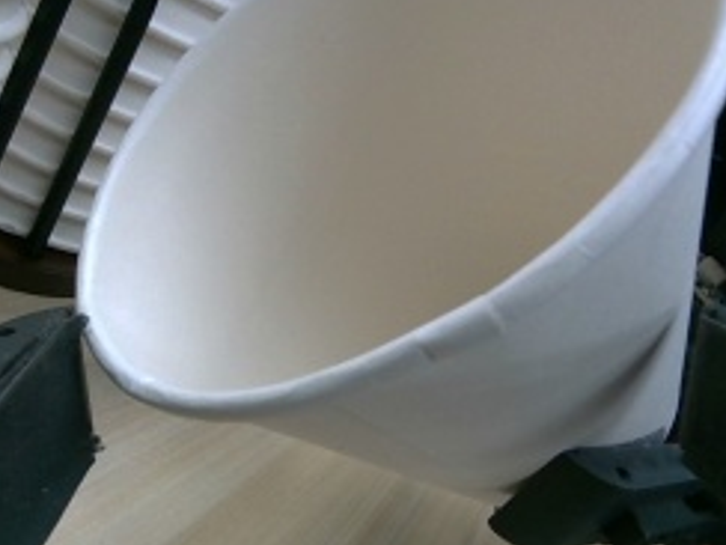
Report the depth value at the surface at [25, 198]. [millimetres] 204
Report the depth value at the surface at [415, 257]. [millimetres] 110
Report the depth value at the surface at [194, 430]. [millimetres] 223
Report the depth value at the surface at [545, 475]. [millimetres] 106
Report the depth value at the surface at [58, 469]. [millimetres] 79
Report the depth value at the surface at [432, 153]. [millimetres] 108
